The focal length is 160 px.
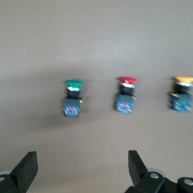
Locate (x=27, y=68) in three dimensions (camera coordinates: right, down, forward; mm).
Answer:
(-154, -62, 342)

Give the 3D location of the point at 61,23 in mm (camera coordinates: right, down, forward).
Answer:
(-75, -156, 327)

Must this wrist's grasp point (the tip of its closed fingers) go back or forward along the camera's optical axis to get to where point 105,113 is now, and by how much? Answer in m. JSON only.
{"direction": "forward", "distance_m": 0.210}

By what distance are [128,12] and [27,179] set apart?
1.134 ft

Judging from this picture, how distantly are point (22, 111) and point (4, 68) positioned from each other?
4.07 inches

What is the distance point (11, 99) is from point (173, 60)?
38.4 cm

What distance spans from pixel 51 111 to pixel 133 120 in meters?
0.197

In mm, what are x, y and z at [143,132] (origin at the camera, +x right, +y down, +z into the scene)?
(116, 90, 389)

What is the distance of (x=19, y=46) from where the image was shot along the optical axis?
13.04 inches

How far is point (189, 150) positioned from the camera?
1.334ft

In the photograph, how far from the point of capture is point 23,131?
0.369 meters

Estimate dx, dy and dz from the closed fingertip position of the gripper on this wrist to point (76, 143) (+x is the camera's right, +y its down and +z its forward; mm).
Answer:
(-34, 56, 220)

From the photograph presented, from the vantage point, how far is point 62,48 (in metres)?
0.338

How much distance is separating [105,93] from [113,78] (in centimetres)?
3.9

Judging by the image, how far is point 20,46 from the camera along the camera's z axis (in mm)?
331

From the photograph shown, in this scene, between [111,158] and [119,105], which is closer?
[119,105]

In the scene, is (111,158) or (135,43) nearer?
(135,43)

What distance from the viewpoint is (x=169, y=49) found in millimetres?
352

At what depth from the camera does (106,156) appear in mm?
395

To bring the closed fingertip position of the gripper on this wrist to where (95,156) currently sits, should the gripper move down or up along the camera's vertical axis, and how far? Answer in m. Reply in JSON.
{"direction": "down", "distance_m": 0.092}

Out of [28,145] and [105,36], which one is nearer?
[105,36]

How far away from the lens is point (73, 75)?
0.351m

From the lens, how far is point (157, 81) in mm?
365

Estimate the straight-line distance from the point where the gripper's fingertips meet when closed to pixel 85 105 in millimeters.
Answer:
208

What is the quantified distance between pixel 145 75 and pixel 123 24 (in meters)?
0.122
